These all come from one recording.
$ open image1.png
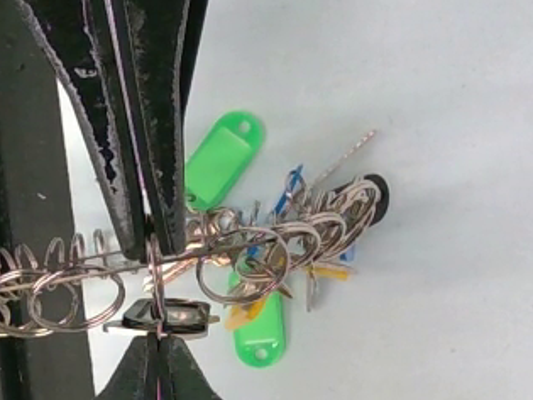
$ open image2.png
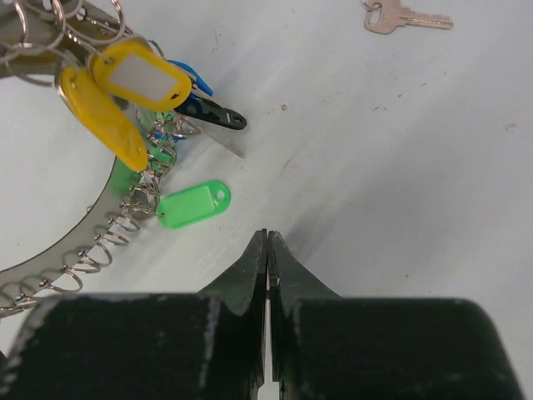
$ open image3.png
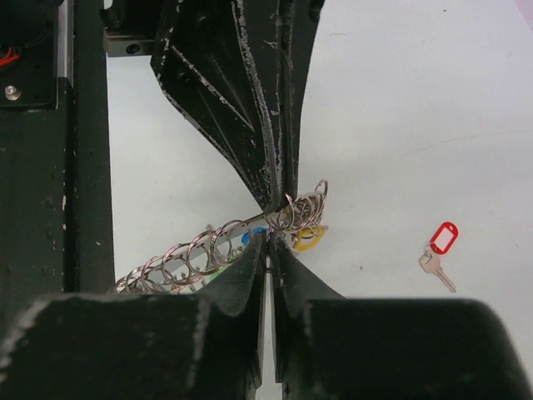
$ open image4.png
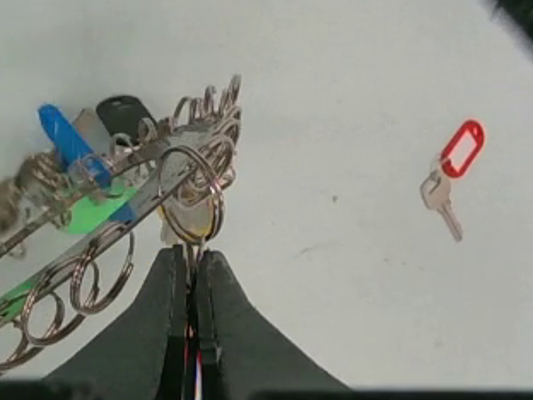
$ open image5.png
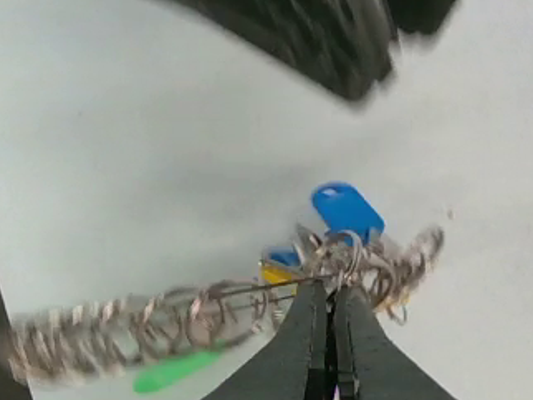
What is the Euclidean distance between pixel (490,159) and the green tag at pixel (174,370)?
The distance is about 23.2 centimeters.
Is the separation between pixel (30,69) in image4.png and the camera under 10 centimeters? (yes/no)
No
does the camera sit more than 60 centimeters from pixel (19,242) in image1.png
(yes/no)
No
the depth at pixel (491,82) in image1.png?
Maybe 31.6 centimeters.
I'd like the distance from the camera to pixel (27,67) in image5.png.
Estimated at 33.6 centimeters.
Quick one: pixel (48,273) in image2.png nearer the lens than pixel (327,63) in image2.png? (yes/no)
Yes
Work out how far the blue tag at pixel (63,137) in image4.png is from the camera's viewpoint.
30.4 centimeters, roughly.
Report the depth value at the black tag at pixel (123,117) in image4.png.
32.4 centimeters or so.
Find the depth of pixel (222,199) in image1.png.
Roughly 30.4 centimeters from the viewpoint.
